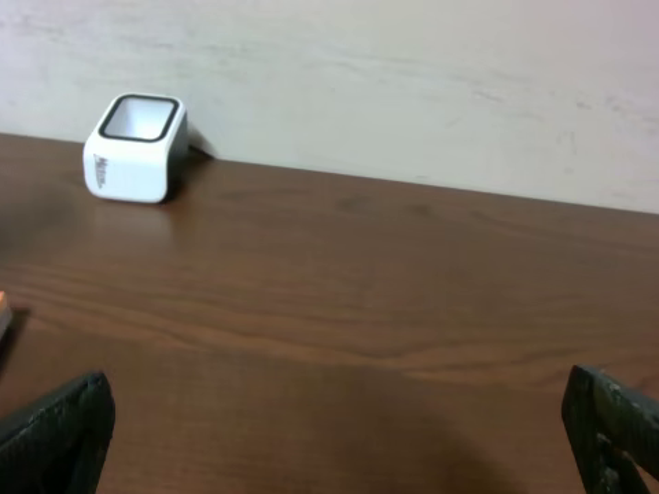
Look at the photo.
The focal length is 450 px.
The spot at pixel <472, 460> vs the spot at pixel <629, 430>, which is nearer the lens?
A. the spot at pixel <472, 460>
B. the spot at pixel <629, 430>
B.
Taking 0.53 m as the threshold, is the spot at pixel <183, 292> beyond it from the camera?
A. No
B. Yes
A.
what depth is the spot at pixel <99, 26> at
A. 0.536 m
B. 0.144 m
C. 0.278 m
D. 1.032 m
A.
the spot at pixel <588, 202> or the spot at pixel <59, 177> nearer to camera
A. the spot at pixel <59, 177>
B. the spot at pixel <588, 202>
A.
